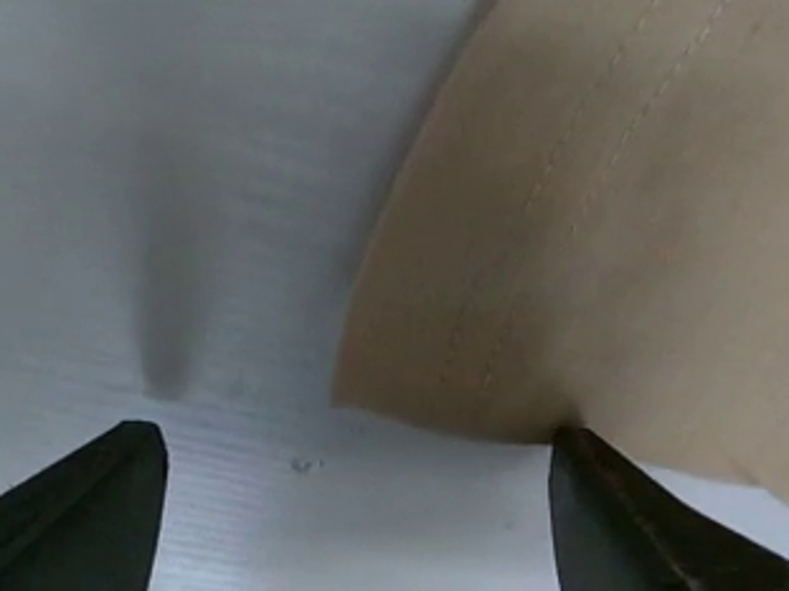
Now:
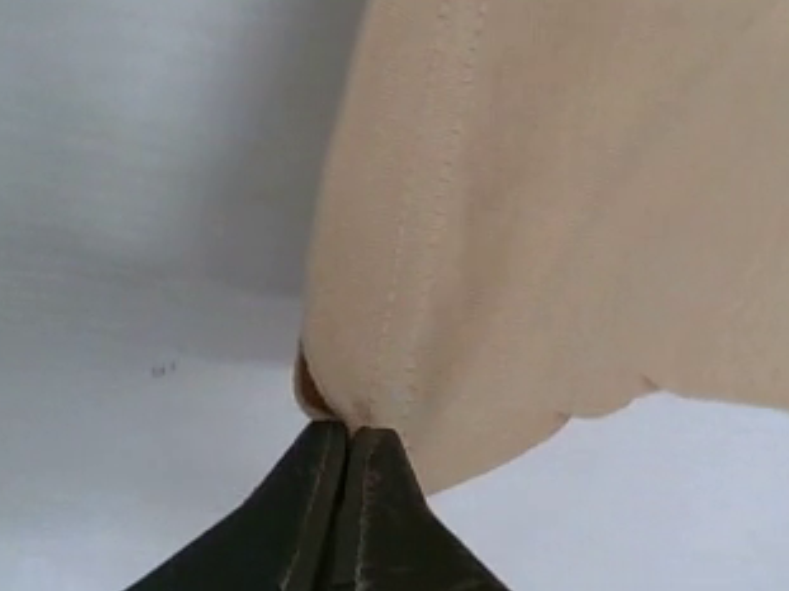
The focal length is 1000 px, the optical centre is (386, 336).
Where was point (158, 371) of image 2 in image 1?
[308, 473]
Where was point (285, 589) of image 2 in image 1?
on the gripper
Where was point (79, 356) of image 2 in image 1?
[211, 449]
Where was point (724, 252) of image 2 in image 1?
out of view
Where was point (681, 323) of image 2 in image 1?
out of view
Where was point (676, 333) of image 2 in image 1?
out of view
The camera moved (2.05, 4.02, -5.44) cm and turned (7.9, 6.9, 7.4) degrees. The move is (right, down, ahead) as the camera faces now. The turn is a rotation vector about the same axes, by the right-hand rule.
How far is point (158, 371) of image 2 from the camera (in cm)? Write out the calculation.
Match in image 1: (308, 473)
Lens distortion: small
Corrected for the turn = (308, 473) rotated by (-7.9, -6.9, -7.4) degrees = (210, 638)
Shift in y = 638 - 371 = 267 px
Pixels from centre = 638 - 336 = 302 px
Depth = (focal length · move down - pixels from centre · move ahead) / shift = (1000 · 4.02 - 302 · (-5.44)) / 267 = (4020 - (-1642.88)) / 267 = 5662.88 / 267 = 21.2 cm
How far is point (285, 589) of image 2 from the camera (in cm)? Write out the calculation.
Match in image 1: it moves with the camera, so can't triangulate
Estimated depth ≈ 8.5 cm
